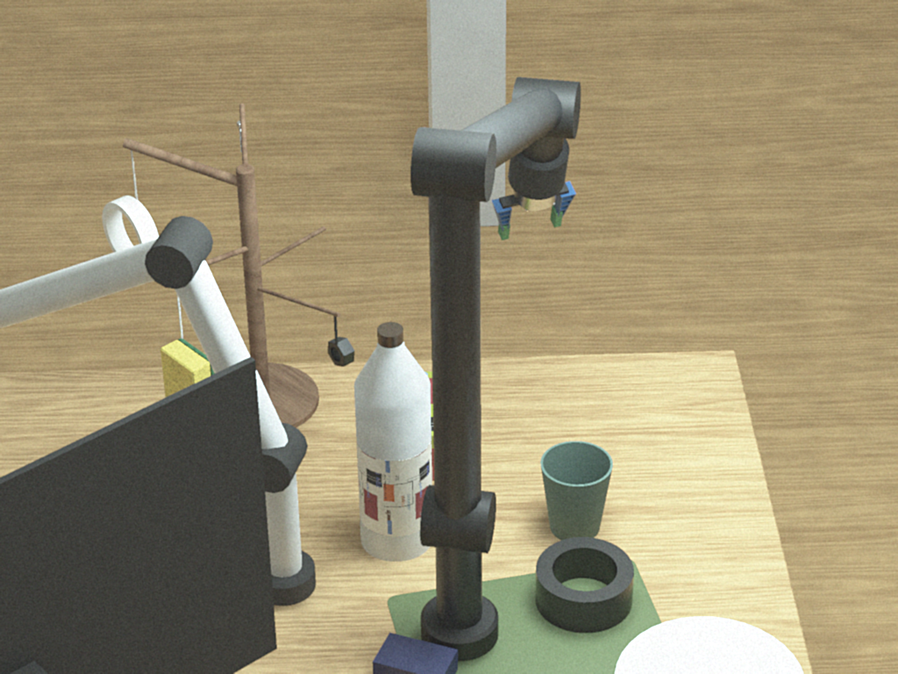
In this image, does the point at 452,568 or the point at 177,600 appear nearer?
the point at 177,600

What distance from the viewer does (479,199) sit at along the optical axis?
217.9cm

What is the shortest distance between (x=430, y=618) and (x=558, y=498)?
0.756 feet

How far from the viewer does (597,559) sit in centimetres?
261.8

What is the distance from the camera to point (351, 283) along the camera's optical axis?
4.37 meters

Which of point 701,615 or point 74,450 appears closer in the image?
point 74,450

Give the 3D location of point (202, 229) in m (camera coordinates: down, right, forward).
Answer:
(-0.116, -0.266, 2.393)

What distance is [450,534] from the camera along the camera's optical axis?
2.43 metres

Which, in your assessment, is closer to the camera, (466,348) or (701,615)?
(466,348)

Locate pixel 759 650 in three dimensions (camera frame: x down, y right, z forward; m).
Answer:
(0.355, 0.352, 2.518)

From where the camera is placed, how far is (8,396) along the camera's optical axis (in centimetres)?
295.1

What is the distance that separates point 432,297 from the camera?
2.27 m

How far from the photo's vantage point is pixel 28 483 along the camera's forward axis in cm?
203.0

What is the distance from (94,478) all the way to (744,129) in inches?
117.34

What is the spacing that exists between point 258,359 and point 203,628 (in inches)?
25.67

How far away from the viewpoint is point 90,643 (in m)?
2.18

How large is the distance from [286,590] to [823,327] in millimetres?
1894
